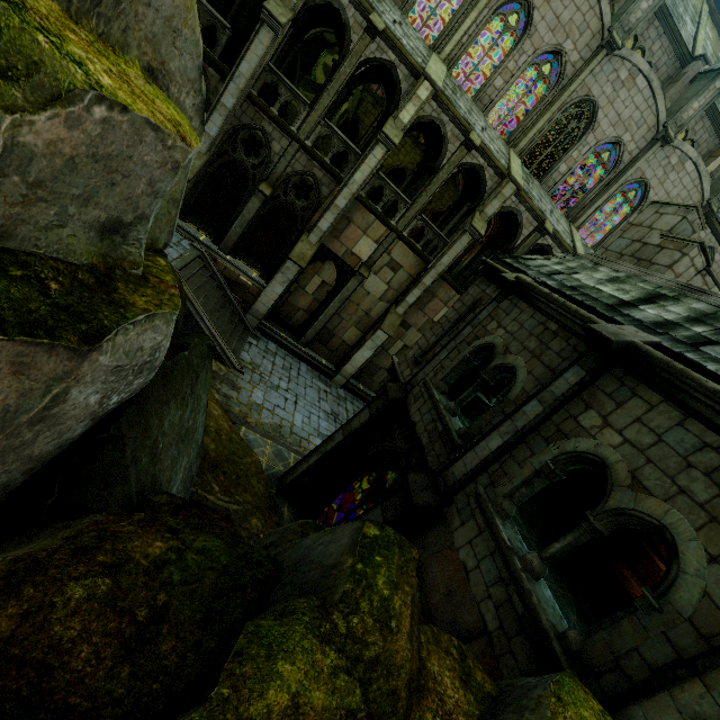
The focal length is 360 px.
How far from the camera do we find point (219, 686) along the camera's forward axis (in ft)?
6.96

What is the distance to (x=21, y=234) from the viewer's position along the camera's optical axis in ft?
8.05

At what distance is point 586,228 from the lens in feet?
121

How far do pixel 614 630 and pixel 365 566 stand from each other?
10.7 feet

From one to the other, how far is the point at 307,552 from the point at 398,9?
22.2 metres

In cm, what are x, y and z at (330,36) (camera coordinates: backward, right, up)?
(-2845, -236, 2556)

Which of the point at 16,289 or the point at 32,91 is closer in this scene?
the point at 32,91

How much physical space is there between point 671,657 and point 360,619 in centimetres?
337

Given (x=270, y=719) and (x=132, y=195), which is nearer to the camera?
(x=270, y=719)

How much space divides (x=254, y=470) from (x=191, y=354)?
6.63 meters

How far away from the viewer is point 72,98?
86.3 inches

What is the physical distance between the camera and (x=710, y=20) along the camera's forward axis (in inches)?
955

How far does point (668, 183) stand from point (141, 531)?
30.0 m

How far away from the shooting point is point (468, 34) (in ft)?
57.2

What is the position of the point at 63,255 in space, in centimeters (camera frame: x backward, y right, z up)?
(-271, -224, 78)

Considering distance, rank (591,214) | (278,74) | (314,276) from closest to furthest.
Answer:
(278,74)
(314,276)
(591,214)

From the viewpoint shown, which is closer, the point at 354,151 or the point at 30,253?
the point at 30,253

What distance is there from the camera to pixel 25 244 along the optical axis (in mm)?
2498

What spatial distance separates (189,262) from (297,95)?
8512 mm

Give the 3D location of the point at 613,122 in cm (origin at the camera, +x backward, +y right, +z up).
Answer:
(-1977, 1393, 1306)

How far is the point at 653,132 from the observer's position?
2016cm

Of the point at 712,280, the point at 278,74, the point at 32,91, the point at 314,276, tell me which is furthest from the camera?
the point at 314,276

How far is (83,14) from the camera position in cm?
271
